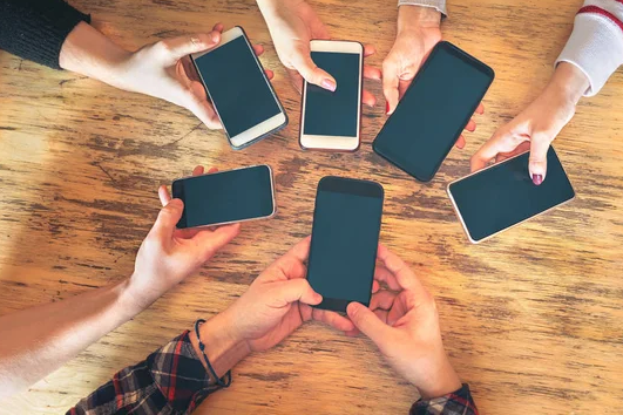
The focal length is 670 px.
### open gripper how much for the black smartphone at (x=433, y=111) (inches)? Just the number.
3.0

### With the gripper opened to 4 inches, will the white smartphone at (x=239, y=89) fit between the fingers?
yes

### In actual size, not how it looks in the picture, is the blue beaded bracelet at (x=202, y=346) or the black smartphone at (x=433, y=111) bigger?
black smartphone

